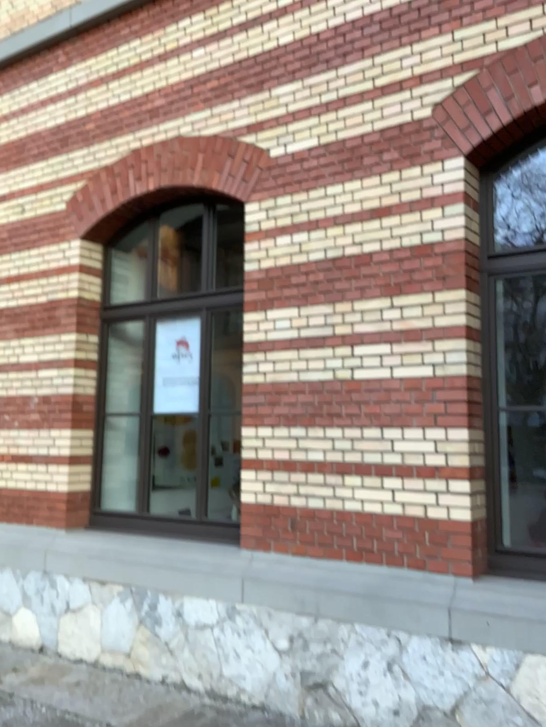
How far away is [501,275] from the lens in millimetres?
4677

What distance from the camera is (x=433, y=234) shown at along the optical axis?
166 inches

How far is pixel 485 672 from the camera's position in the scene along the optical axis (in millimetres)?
3765

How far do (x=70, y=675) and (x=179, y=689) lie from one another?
777mm

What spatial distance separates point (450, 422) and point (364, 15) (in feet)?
8.75

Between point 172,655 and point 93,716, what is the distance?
0.85 metres

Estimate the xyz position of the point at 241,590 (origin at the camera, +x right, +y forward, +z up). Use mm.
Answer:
(-197, 4628, -1420)

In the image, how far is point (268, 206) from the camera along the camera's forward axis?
16.2 feet

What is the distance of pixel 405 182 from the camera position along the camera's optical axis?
14.2 feet

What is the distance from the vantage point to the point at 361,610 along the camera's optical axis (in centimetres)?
417

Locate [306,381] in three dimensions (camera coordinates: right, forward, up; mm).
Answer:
(212, 4626, -114)

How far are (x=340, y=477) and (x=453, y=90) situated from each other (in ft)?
7.80

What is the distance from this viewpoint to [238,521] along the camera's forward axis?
4.87 meters

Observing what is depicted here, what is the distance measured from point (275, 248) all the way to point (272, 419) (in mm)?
1139

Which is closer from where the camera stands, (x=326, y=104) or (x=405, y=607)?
(x=405, y=607)

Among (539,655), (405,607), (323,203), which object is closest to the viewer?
(539,655)

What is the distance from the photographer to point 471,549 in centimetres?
400

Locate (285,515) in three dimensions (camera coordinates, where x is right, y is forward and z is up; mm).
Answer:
(82, 4633, -953)

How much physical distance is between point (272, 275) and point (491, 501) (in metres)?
1.98

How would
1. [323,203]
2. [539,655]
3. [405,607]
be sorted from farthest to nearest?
[323,203]
[405,607]
[539,655]

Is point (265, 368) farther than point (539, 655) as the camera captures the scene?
Yes

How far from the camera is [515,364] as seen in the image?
4632mm

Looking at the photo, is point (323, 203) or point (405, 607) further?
point (323, 203)
